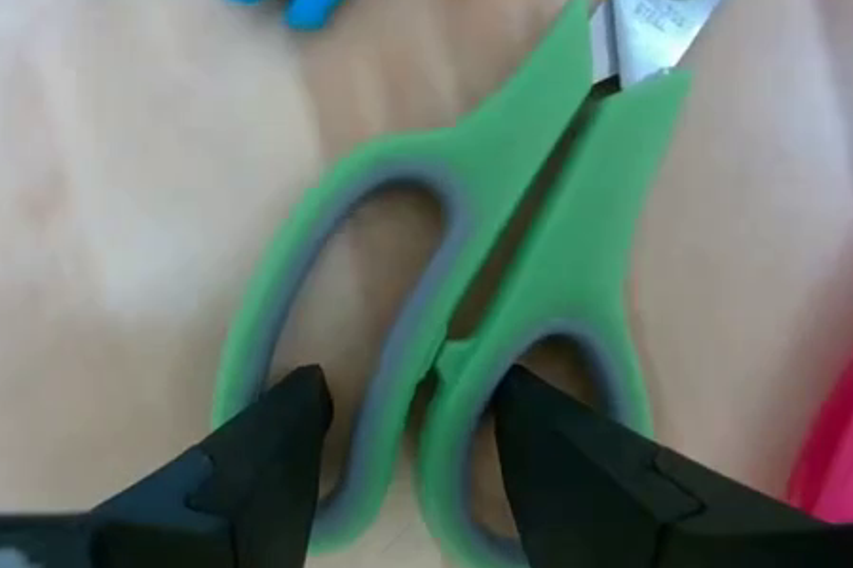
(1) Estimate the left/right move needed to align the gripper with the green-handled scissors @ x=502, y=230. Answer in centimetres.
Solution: 1.3 centimetres to the right
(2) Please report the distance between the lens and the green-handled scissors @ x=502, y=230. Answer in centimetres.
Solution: 9.5 centimetres
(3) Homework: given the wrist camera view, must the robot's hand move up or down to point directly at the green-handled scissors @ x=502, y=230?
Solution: up
